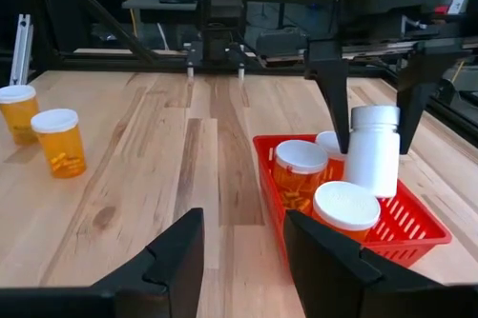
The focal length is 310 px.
### what length is the white pill bottle located at column 375, row 147
1. 6.4cm
2. 12.0cm
1

### Tell me the distance between the camera and the white pill bottle located at column 375, row 147.
1. 22.9cm
2. 11.0cm
3. 15.9cm
1

